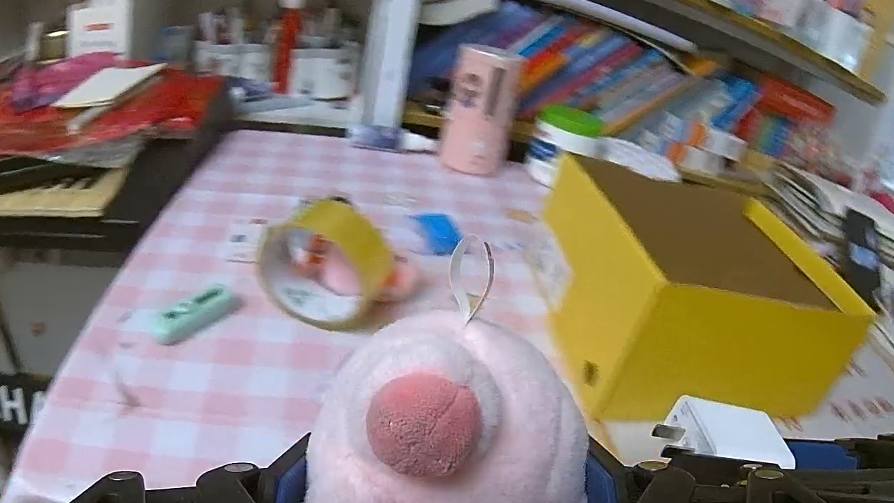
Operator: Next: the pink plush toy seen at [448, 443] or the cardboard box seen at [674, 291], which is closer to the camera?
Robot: the pink plush toy
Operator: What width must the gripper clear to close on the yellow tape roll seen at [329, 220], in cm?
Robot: 8.7 centimeters
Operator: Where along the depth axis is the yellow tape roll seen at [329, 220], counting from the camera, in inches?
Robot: 13.7 inches
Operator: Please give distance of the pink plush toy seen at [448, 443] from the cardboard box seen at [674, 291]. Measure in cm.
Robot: 23.5 centimeters
